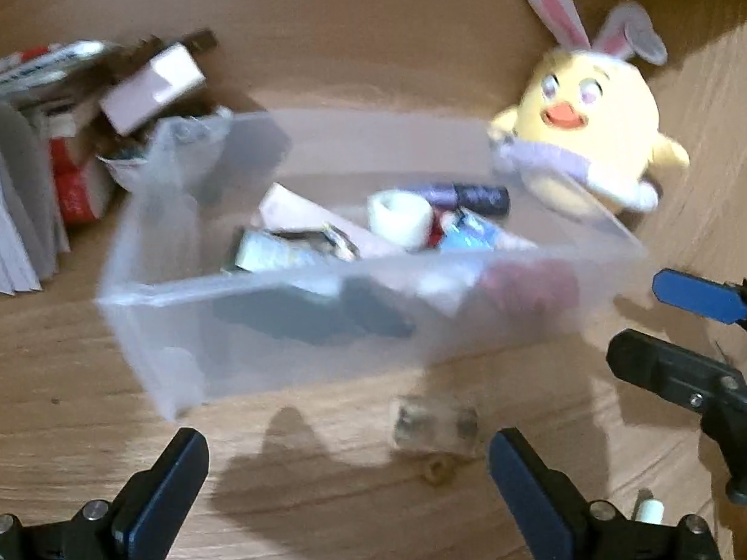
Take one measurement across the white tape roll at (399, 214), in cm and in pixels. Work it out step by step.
Physical size: about 4.4 cm
Edge pixels: (367, 207), (431, 229)
Size in the image = sqrt((431 - 367)^2 + (229 - 207)^2) = 68 px
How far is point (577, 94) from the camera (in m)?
0.236
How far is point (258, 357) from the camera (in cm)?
14.0
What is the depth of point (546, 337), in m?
0.207
